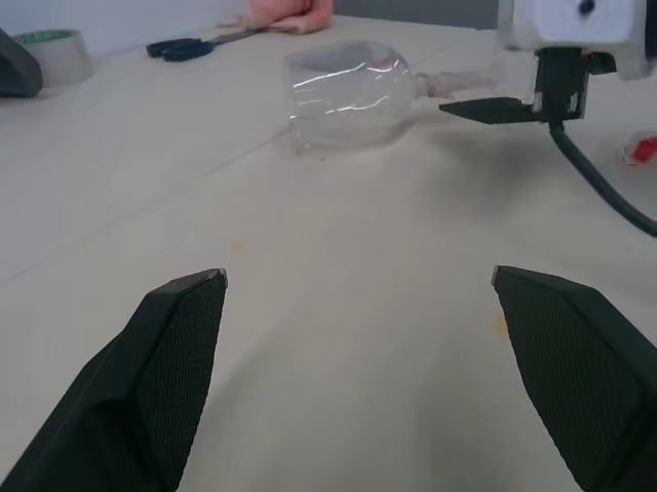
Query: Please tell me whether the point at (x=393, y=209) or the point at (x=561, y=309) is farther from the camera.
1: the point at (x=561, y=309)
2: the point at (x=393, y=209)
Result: 2: the point at (x=393, y=209)
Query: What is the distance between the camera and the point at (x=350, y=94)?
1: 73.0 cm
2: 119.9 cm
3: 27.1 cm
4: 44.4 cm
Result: 3: 27.1 cm
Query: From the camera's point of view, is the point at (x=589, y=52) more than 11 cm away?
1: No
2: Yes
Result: 2: Yes
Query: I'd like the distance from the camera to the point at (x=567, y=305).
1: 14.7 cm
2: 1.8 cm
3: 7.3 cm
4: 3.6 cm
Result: 3: 7.3 cm
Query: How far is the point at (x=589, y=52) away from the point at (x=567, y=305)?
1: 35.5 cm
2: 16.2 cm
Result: 2: 16.2 cm
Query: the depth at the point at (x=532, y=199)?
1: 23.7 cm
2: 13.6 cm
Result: 1: 23.7 cm
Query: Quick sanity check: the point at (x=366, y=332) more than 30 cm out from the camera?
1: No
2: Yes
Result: 1: No
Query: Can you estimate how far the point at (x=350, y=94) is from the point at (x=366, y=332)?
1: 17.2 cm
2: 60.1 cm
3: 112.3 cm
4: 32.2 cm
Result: 1: 17.2 cm
